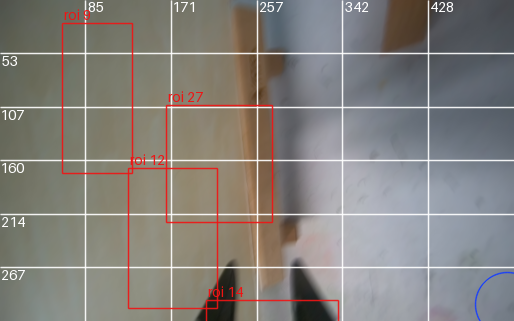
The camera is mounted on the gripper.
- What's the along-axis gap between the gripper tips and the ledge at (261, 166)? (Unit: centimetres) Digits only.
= 6.0
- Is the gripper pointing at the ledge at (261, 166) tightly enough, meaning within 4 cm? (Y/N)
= Y.
